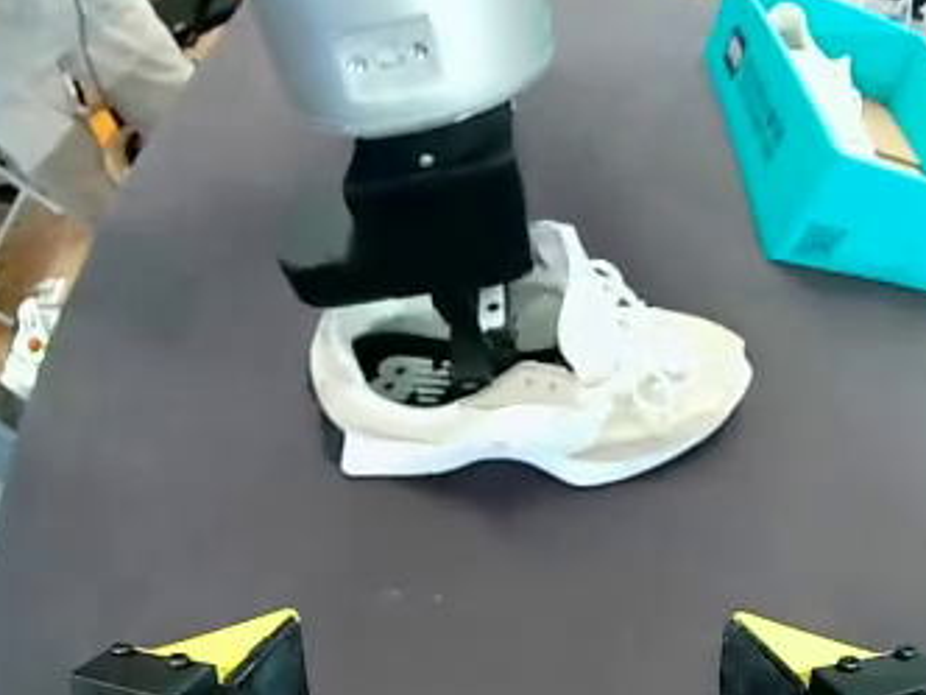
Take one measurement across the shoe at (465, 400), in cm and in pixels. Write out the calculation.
Actual size ≈ 23.2 cm
Opposite edges: (339, 455), (672, 312)
Size in pixels = √((672 - 339)² + (455 - 312)²) = 362 px
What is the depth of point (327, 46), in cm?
13.8
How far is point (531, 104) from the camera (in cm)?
55.6
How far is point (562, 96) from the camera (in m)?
0.568
